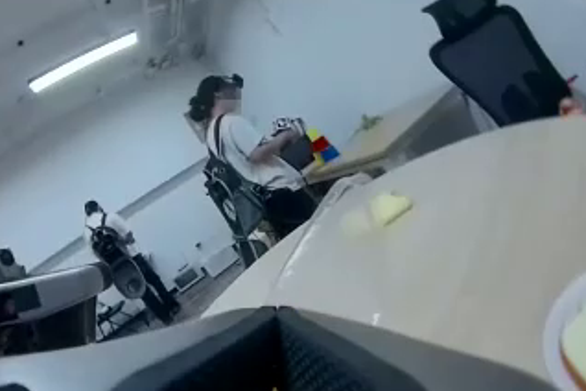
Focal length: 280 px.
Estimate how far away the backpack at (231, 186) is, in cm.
142.3
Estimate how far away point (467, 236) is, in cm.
34.8
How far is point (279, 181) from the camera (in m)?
1.32
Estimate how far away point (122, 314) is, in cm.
317.1
